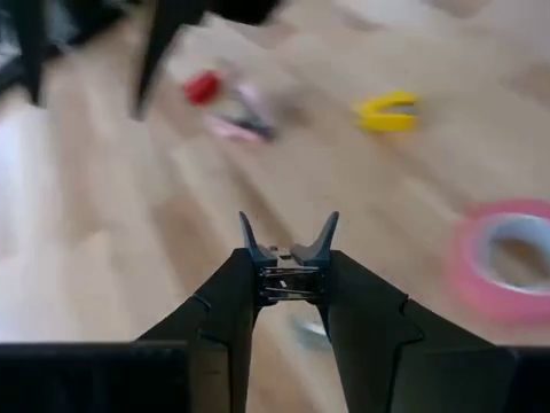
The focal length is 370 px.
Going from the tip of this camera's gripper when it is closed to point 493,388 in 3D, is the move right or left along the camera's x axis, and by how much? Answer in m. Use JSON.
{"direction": "right", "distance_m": 0.018}

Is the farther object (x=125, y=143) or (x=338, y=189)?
(x=125, y=143)

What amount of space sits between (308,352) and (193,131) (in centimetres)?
23.6

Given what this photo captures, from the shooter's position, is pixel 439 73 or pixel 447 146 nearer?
pixel 447 146

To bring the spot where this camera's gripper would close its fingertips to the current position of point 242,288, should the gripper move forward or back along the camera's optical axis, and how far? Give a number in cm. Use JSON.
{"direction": "back", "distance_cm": 3.1}

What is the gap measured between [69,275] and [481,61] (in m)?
0.377

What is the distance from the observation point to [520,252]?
0.682ft

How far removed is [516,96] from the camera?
0.863 feet

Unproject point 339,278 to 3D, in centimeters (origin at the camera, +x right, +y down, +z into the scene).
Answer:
(1.5, 1.7, 8.9)

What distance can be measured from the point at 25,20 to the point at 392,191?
0.222 metres

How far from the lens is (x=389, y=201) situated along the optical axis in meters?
0.251

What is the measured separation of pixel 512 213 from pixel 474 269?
0.120ft

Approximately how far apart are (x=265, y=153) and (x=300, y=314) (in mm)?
141

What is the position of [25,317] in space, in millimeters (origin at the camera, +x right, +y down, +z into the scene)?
(-209, 93, 300)

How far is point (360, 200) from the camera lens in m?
0.259

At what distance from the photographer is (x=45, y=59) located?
16.1cm

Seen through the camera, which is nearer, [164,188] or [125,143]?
[164,188]

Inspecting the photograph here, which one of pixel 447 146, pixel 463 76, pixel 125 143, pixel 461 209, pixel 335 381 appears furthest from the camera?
pixel 125 143

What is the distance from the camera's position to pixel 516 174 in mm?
233

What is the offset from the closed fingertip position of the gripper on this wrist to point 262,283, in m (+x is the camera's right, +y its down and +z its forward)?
(-0.009, 0.000, -0.013)

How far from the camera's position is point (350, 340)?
8.3 cm

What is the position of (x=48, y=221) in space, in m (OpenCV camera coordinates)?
(-0.225, 0.015, 0.358)

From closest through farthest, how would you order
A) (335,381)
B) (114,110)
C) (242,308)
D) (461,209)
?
1. (242,308)
2. (335,381)
3. (461,209)
4. (114,110)

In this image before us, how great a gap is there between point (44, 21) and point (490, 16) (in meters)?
0.329

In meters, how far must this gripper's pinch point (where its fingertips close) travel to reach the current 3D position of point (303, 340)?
0.126

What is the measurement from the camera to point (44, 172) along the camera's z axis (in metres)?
0.407

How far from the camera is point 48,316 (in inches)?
11.51
